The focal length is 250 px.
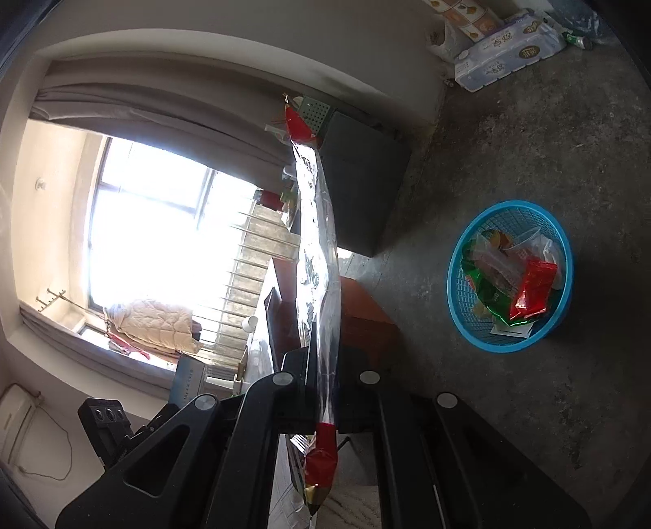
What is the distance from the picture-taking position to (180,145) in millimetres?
1031

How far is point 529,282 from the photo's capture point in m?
0.264

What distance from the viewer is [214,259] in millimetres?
2244

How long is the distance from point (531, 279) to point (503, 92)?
28.48 inches

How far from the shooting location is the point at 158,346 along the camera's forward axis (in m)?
1.757

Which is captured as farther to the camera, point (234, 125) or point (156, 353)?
point (156, 353)

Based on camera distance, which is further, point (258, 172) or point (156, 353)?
point (156, 353)

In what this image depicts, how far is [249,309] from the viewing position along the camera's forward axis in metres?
2.516

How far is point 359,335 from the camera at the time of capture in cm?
84.0

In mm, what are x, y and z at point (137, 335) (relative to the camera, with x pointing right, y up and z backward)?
(-1608, -560, -1681)

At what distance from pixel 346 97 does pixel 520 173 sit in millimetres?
822

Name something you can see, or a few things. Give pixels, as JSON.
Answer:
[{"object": "bag", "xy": [317, 261]}, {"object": "floor", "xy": [529, 143]}]

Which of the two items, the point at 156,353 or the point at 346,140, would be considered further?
the point at 156,353

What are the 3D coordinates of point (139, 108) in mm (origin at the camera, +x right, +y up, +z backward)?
(-985, 864, -850)

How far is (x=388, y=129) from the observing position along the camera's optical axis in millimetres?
1124

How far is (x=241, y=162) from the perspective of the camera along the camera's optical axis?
1165mm

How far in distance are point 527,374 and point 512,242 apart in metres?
0.274

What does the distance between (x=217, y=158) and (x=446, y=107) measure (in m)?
1.124
